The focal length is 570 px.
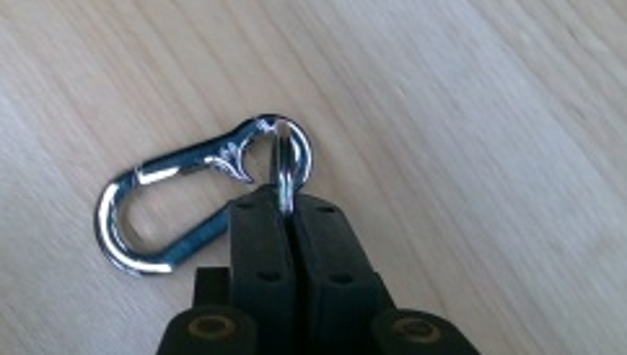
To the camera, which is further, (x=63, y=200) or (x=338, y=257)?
(x=63, y=200)

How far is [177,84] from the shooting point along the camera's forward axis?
12.0 centimetres

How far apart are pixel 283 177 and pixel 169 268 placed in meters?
0.03

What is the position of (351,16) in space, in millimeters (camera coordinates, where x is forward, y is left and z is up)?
(124, -7, 34)

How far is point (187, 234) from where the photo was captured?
0.387 ft

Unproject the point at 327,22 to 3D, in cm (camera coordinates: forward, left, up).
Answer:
(12.4, -0.2, 3.3)

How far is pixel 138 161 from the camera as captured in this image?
0.12 metres

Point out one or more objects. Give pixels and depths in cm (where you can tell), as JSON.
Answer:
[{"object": "small ring", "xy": [283, 169]}, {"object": "silver carabiner clip", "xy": [190, 159], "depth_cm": 11.8}]

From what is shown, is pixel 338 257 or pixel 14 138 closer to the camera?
pixel 338 257

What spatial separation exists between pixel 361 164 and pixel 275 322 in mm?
54

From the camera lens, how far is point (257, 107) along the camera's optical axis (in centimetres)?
12.1

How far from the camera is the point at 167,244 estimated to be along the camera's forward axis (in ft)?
0.39

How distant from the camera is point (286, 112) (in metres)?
0.12

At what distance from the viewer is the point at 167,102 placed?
0.12m

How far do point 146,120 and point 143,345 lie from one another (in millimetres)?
49

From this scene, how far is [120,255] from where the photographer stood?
0.12m

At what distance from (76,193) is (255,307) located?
0.200ft
